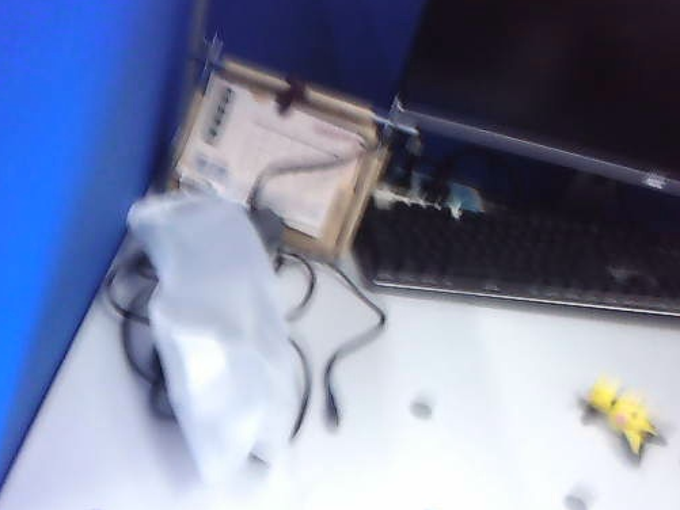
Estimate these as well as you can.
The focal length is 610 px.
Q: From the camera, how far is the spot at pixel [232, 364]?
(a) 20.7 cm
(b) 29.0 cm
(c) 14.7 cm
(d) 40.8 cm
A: d
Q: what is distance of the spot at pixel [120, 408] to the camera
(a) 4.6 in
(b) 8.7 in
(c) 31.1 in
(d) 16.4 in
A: d
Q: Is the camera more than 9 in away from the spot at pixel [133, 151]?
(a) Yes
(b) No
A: a
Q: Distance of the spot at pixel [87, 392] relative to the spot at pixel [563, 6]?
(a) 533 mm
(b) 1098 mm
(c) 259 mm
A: a
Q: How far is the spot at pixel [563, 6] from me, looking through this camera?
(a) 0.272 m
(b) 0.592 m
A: b
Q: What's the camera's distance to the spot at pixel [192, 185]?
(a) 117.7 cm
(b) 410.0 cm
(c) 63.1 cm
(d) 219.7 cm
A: c
